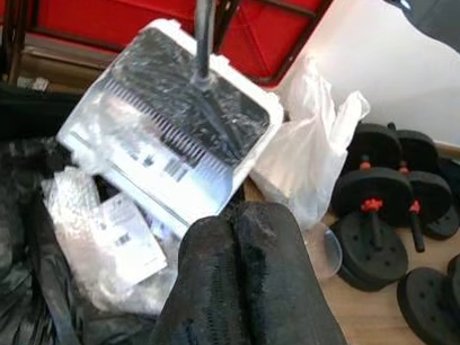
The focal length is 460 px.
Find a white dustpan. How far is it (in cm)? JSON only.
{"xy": [170, 125], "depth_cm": 65.6}
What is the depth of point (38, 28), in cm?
95.3
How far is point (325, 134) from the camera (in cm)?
108.6
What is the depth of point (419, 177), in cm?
116.6
